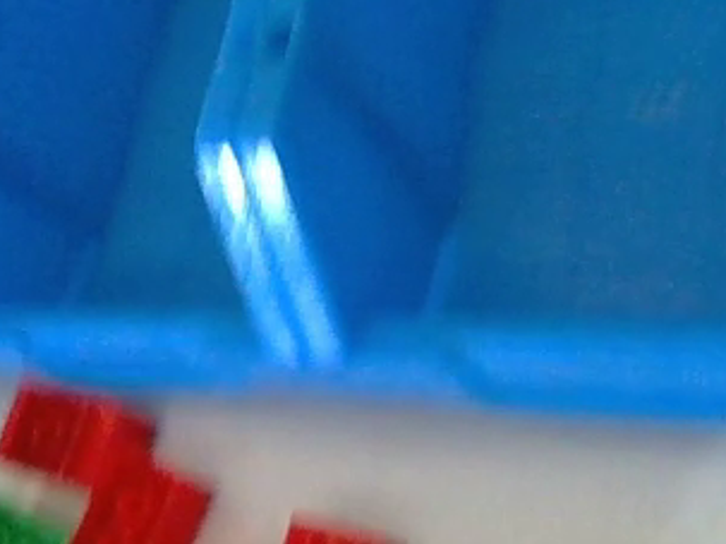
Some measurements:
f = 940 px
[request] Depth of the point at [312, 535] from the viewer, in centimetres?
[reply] 27.6 centimetres.
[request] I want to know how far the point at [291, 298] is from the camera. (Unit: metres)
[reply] 0.247 metres.
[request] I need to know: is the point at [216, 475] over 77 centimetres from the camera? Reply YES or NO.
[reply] NO.
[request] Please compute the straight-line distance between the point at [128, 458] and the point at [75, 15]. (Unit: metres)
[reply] 0.180 metres.
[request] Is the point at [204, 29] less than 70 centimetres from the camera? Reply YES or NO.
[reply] YES.
